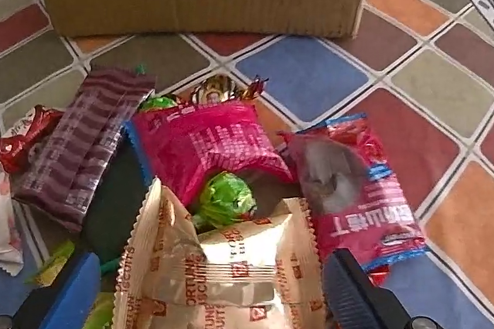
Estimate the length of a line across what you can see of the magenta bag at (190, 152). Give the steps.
Actual size: about 5.8 cm
Edge pixels: (140, 165), (266, 135)
Apparent size = sqrt((266 - 140)^2 + (165 - 135)^2) = 130 px
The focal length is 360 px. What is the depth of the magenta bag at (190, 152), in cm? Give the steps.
Depth = focal length * actual size / apparent size = 360 * 5.8 / 130 = 16.1 cm
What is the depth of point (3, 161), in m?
0.17
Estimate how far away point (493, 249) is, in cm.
13.8
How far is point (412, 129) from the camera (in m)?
0.19
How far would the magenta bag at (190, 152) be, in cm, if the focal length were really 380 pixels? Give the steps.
Depth = focal length * actual size / apparent size = 380 * 5.8 / 130 = 17.0 cm
